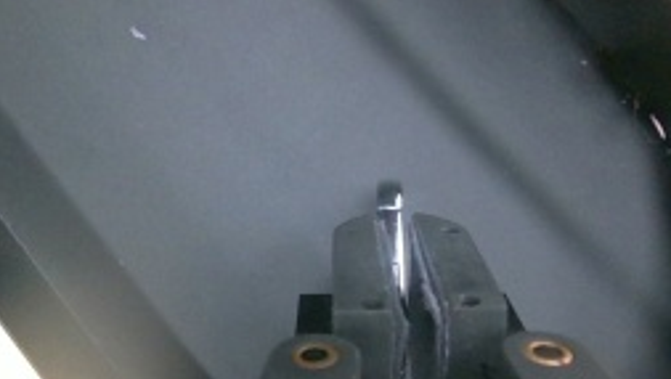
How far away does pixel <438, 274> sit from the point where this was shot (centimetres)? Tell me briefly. Looks like 8.6 cm.
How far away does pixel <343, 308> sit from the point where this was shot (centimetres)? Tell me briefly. It's roughly 7.9 cm from the lens.
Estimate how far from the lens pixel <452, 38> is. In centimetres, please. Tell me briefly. Depth: 15.6 cm.
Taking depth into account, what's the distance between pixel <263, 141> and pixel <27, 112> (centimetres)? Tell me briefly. Straight line: 6.2 cm.
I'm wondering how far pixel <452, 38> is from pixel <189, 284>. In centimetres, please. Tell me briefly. 9.4 cm
